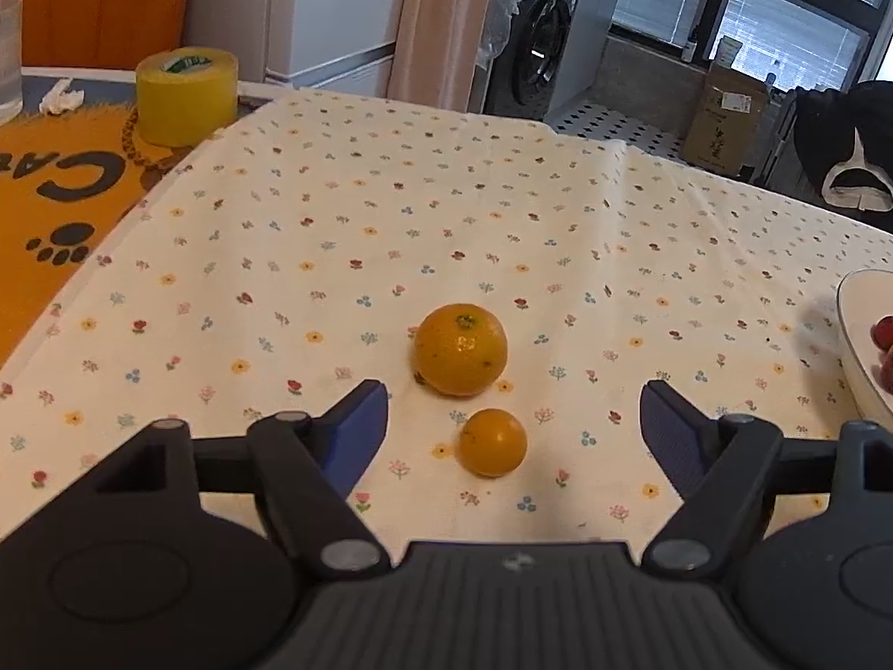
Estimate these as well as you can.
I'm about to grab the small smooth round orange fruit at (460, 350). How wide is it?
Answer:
0.038 m
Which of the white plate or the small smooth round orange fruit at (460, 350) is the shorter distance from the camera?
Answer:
the small smooth round orange fruit
